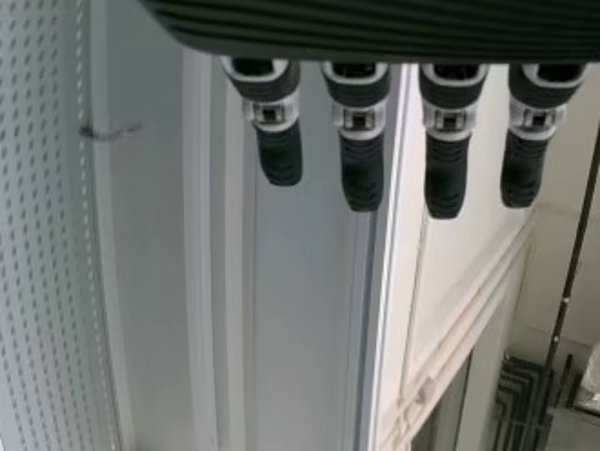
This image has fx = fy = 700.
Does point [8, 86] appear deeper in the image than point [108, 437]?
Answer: Nope
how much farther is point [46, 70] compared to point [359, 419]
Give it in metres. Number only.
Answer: 0.146
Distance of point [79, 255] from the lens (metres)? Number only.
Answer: 1.079
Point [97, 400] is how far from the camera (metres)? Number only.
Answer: 1.125
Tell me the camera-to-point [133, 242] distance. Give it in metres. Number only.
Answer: 1.044
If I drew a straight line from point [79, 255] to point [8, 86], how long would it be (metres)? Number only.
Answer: 0.283
